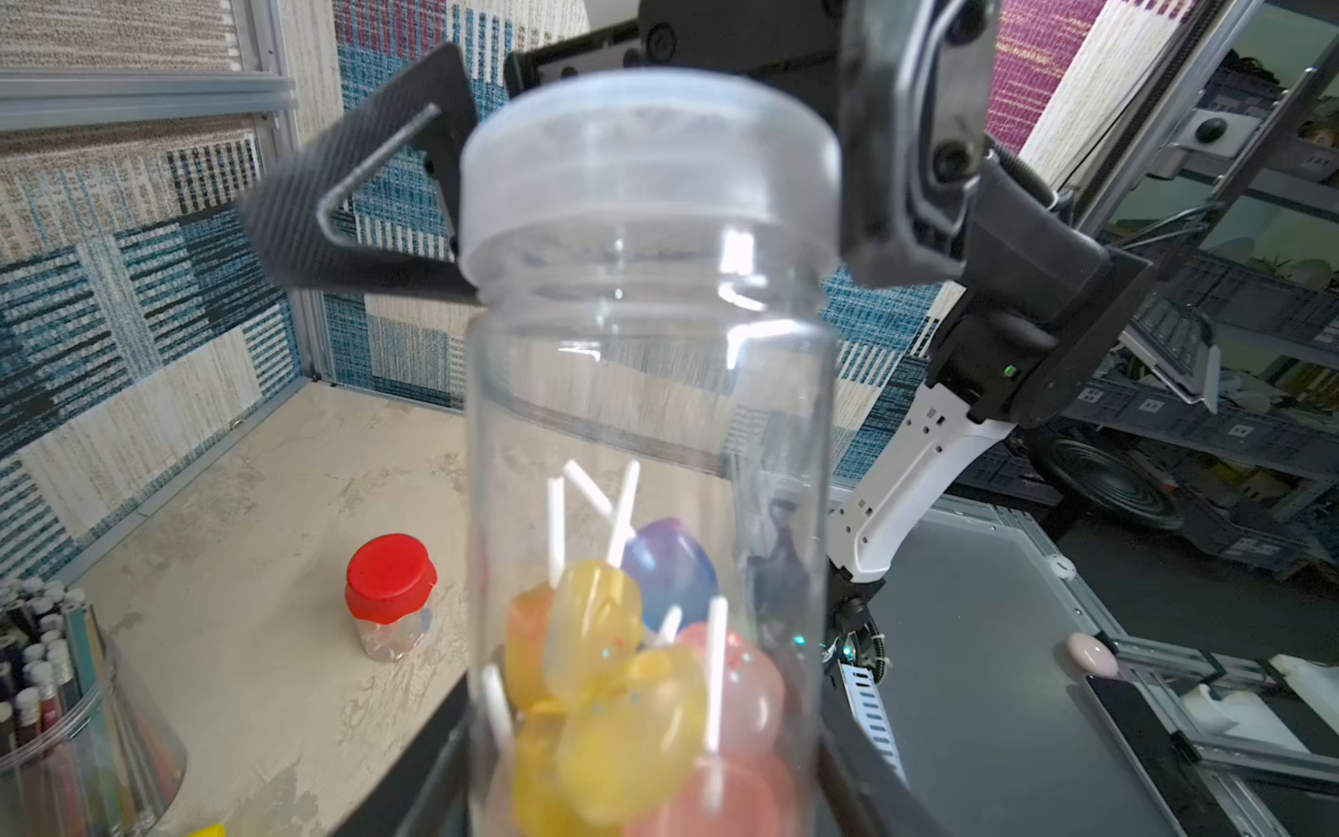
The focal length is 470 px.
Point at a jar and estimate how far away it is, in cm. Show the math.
Pixel: (392, 573)
Edge pixels: (385, 660), (395, 534)
Span in pixels = √((395 - 385)² + (660 - 534)²) = 126 px
Real span ≈ 11.1 cm
Distance = focal length · real span / span in pixels = 470 · 11.1 / 126 = 41.4 cm
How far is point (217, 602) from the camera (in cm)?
45.0
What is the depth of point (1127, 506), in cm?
117.5
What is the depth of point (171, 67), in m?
0.462
